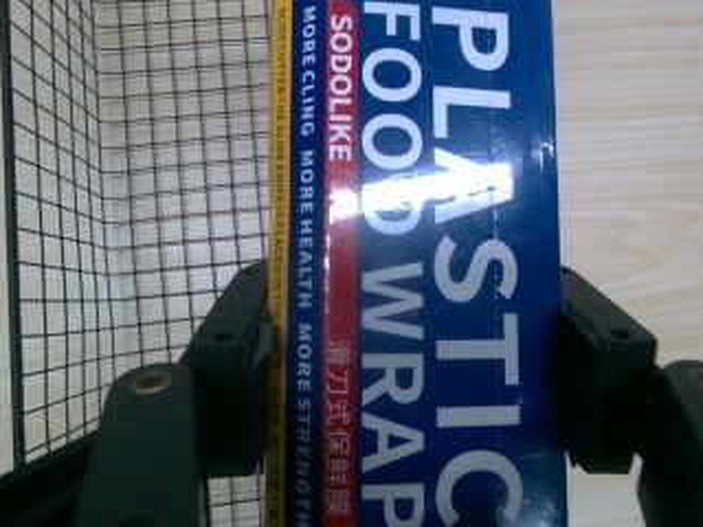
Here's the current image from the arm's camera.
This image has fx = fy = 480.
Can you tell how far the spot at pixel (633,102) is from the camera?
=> around 26 cm
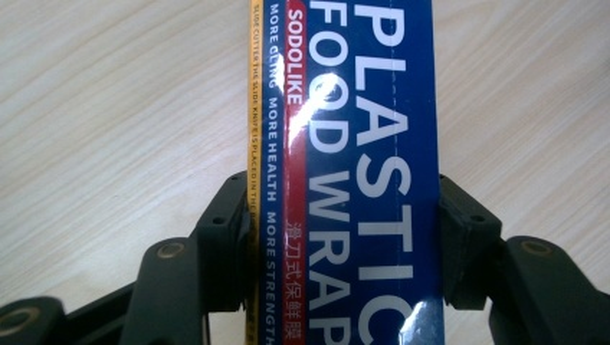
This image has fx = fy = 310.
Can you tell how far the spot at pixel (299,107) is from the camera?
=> around 7 cm
